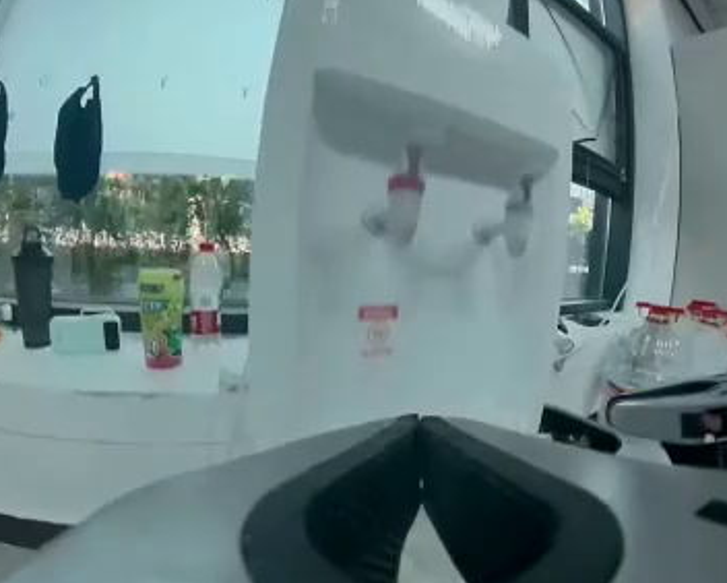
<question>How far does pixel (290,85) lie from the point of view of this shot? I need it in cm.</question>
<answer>That's 17.6 centimeters.</answer>
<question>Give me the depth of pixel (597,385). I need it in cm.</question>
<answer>Roughly 87.5 centimeters.</answer>
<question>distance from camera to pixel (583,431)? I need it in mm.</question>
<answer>Depth: 662 millimeters.</answer>
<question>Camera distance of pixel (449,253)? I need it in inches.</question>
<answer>Approximately 10.8 inches.</answer>
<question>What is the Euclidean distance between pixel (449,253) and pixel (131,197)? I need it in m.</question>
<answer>About 0.838 meters, straight-line.</answer>
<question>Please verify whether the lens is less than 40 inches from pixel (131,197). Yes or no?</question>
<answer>Yes</answer>
